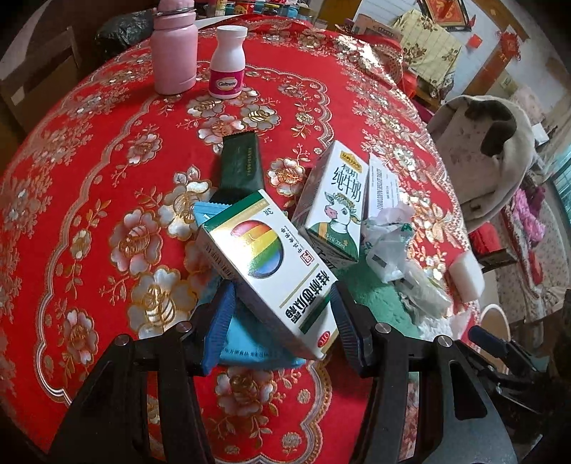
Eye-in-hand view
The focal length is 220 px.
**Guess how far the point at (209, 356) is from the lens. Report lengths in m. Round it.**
roughly 0.07 m

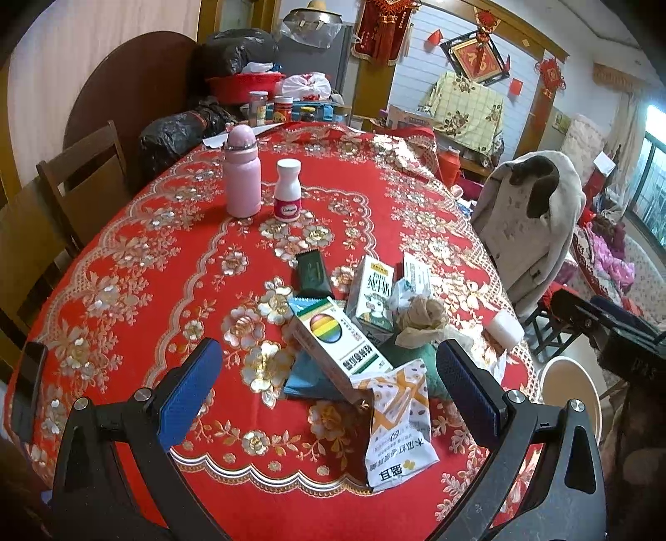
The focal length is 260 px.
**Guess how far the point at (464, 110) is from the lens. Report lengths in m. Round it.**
roughly 2.07 m

